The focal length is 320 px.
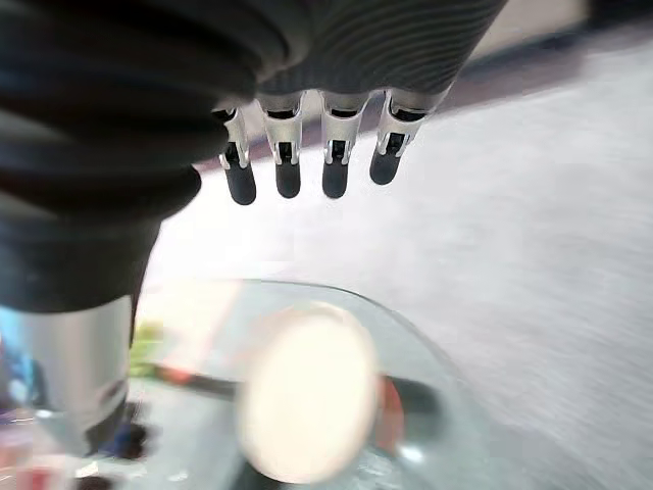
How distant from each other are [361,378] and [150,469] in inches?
17.46

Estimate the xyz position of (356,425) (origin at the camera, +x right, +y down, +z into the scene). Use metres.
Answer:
(0.045, 0.164, 0.326)

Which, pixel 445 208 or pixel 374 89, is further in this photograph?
pixel 445 208

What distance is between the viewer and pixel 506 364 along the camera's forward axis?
571 millimetres

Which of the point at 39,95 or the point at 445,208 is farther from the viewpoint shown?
the point at 445,208

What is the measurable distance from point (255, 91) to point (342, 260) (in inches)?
33.95

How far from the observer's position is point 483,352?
1.968 feet

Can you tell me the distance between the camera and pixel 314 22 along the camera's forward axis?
6.4 centimetres

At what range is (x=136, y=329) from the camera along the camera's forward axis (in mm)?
859

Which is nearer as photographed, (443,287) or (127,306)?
(127,306)

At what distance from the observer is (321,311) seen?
42.5 centimetres

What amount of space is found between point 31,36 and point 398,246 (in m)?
0.839

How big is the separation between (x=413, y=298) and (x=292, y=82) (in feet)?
2.311

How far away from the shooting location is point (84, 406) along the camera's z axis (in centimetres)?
9.6

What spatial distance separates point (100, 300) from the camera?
68 mm

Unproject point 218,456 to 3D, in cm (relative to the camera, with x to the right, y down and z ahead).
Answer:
(-13.4, 28.3, 47.3)

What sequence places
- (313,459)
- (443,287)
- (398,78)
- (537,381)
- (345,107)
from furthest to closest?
(443,287) → (537,381) → (313,459) → (345,107) → (398,78)

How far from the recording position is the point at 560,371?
52.9cm

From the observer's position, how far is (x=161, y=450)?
1.830ft

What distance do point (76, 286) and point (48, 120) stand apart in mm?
34

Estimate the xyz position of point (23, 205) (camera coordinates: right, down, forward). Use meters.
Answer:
(-0.039, -0.007, 0.044)

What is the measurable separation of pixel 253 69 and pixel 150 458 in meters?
0.679

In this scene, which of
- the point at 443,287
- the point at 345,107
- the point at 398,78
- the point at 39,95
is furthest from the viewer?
the point at 443,287
